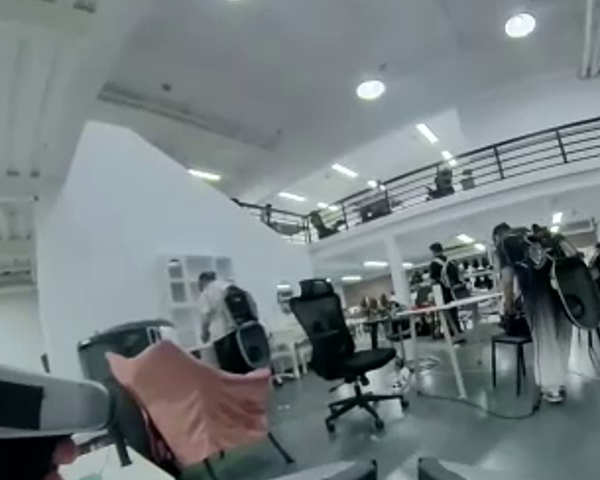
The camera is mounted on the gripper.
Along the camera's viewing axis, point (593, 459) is 59.8 cm out.
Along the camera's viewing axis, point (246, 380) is 146.5 cm out.
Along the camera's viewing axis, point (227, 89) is 603.0 cm out.
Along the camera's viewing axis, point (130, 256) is 339.6 cm out.
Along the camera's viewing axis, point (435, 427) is 143.0 cm out.
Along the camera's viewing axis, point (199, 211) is 437.5 cm out.
